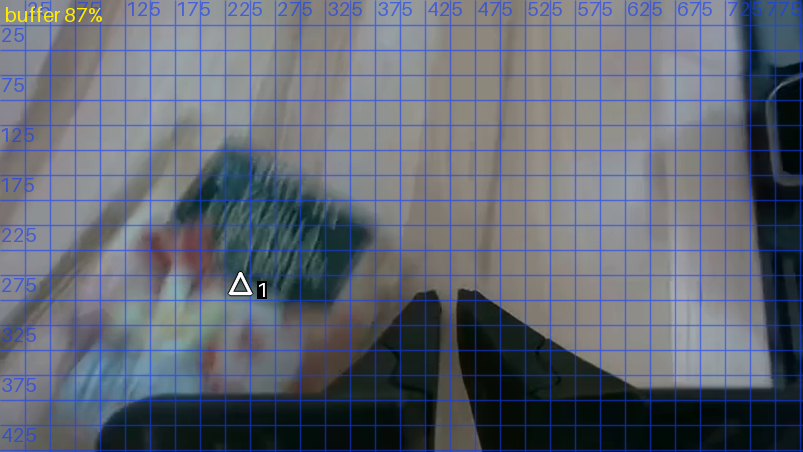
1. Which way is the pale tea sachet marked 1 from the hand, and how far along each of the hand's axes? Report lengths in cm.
left: 4.9 centimetres, up: 1.1 centimetres, back: 1.1 centimetres
